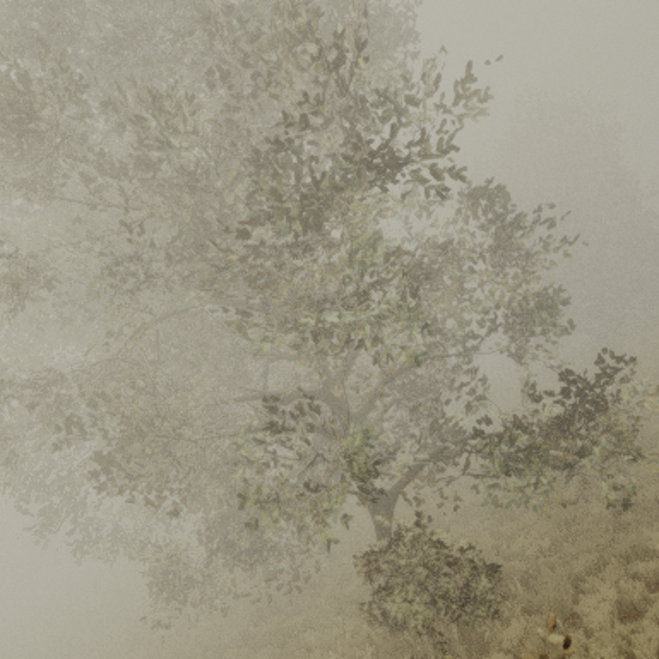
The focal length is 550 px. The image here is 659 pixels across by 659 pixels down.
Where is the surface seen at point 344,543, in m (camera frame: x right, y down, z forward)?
(0.54, 7.31, 18.51)

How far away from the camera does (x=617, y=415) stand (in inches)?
427

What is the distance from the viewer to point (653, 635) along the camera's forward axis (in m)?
7.38

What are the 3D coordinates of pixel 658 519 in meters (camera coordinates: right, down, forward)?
(6.62, 3.83, 10.79)

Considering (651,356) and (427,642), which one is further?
(651,356)

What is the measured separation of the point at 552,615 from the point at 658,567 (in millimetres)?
6890

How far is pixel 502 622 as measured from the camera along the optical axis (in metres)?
9.90

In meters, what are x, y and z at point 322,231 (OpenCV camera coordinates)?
(-0.09, -1.32, 7.51)

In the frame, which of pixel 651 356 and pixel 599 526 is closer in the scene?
pixel 599 526

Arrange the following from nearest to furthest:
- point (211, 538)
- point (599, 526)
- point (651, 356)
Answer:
point (599, 526), point (211, 538), point (651, 356)

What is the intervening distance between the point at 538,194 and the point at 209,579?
3218 cm

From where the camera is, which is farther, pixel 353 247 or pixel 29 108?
pixel 29 108

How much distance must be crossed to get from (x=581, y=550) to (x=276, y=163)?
31.1 feet

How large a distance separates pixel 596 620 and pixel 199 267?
8.64m

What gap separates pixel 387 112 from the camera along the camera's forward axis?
25.9 ft

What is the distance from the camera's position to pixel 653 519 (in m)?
10.6

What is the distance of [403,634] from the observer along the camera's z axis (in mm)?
11326

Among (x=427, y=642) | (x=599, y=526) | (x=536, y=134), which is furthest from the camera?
(x=536, y=134)

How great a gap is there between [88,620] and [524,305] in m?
27.7
